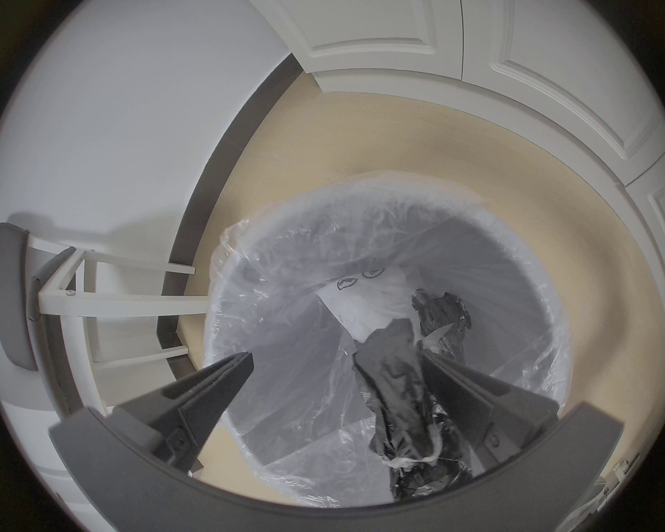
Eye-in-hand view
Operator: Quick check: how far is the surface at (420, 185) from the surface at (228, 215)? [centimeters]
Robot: 59.4 cm or so.
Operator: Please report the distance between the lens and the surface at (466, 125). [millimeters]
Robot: It's about 260 mm away.
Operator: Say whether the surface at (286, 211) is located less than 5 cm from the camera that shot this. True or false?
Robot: false
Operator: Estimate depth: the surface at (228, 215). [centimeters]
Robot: Roughly 51.3 cm from the viewpoint.
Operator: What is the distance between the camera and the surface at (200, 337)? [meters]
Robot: Somewhere near 0.525 m.
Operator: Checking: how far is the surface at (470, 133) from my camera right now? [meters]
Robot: The surface at (470, 133) sits about 0.257 m away.
